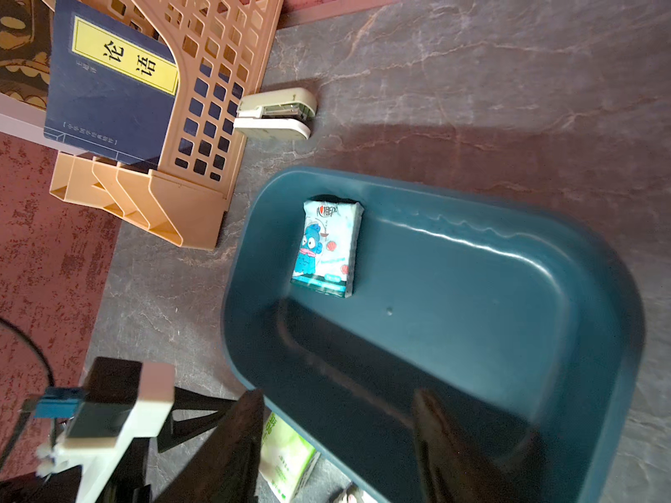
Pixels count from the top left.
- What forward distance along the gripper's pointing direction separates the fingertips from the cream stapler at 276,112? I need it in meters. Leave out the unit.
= 0.269
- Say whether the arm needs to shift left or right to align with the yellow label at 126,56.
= left
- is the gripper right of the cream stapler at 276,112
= yes
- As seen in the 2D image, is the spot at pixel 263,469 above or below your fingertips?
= below
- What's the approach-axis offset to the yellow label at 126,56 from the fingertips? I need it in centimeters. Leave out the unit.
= 28.5
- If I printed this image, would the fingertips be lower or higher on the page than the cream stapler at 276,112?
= lower
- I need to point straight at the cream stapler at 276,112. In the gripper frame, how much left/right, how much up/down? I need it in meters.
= 0.064 to the left and 0.072 up
